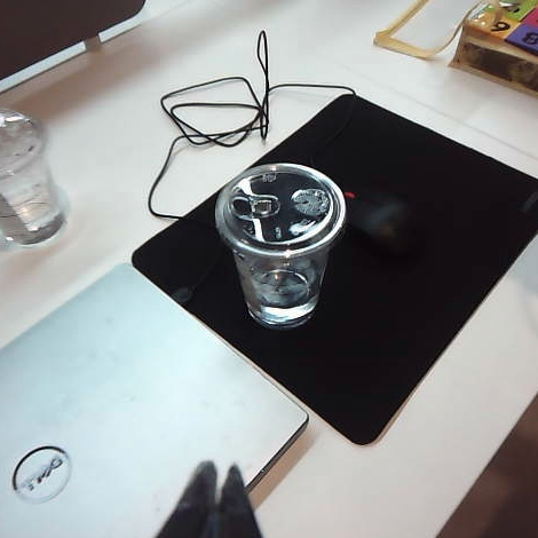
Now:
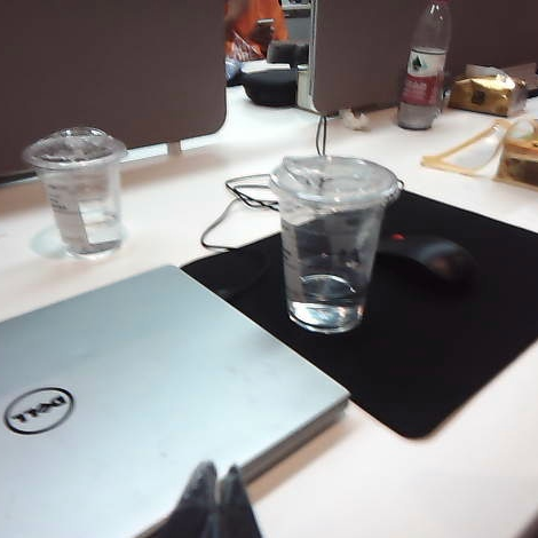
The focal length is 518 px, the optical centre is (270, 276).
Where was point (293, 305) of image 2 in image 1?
[252, 307]
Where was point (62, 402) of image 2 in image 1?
[60, 462]
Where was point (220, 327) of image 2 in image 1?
[186, 348]
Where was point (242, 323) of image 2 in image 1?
[206, 340]
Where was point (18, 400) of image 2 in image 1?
[20, 465]
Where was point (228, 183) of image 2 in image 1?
[164, 102]
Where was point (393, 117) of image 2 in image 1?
out of view
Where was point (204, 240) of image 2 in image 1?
[151, 206]
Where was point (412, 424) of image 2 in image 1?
[363, 430]
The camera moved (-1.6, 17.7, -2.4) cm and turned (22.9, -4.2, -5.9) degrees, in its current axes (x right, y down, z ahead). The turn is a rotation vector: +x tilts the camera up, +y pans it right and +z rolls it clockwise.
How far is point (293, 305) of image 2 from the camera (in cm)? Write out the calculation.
Same point in image 1: (252, 307)
Lens distortion: small
Without the rotation = (252, 307) rotated by (-22.9, 4.2, 5.9) degrees = (276, 532)
Parallax in y = 532 - 305 = 227 px
Pixels from centre = 532 - 276 = 256 px
Depth = (focal length * move down - pixels from centre * move ahead) / parallax = (518 * 17.7 - 256 * (-2.4)) / 227 = (9168.6 - (-614.4)) / 227 = 9783 / 227 = 43.1 cm
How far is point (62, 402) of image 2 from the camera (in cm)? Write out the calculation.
Same point in image 1: (60, 462)
Lens distortion: small
Without the rotation = (60, 462) rotated by (-22.9, 4.2, 5.9) degrees = (21, 711)
Parallax in y = 711 - 402 = 309 px
Pixels from centre = 711 - 276 = 435 px
Depth = (focal length * move down - pixels from centre * move ahead) / parallax = (518 * 17.7 - 435 * (-2.4)) / 309 = (9168.6 - (-1044)) / 309 = 10212.6 / 309 = 33.1 cm
